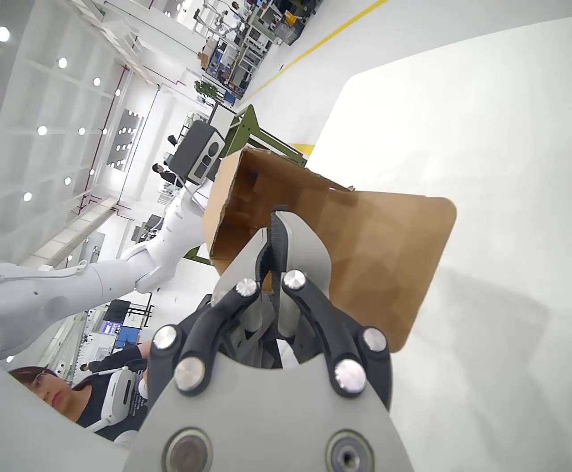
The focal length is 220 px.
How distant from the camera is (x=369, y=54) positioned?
1.568 metres

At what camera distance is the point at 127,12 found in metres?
3.564

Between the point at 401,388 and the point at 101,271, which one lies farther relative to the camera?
the point at 101,271

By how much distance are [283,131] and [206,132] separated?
2.506 m

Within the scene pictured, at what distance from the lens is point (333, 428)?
4.7 cm

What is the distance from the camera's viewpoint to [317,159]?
0.601 meters

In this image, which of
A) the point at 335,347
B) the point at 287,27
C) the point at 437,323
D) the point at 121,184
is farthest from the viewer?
the point at 121,184

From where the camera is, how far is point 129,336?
132.77 inches

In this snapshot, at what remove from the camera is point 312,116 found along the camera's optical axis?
2031mm

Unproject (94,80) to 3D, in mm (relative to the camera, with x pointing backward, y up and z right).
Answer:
(-4206, 3014, -3847)

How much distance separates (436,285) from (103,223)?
6.012 meters

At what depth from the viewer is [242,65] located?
4507 mm

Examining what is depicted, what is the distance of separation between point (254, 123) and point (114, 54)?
239.98 inches

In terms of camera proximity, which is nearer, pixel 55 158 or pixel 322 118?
pixel 322 118

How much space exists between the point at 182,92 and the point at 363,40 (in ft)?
15.907

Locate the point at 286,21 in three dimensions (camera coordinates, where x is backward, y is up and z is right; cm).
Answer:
(-306.4, 304.0, 13.3)

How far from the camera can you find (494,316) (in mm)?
200

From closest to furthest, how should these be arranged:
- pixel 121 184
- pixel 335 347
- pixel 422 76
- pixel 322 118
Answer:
pixel 335 347
pixel 422 76
pixel 322 118
pixel 121 184

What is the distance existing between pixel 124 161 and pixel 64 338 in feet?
12.648

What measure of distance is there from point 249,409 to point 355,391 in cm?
2.7

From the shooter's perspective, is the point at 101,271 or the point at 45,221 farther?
the point at 45,221

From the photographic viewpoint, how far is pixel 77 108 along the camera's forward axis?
4005 mm

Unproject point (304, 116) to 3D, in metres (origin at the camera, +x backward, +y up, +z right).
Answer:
(-2.185, 1.108, 0.277)
